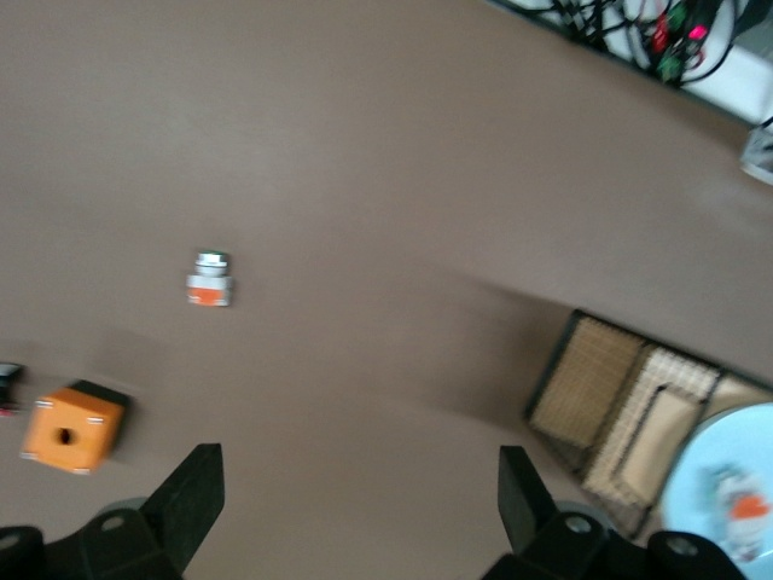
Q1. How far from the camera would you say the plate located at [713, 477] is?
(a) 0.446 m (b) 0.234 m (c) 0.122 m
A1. a

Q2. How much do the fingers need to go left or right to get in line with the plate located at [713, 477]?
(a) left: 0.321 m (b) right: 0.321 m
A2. b

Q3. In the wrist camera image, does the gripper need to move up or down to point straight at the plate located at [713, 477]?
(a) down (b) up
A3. a

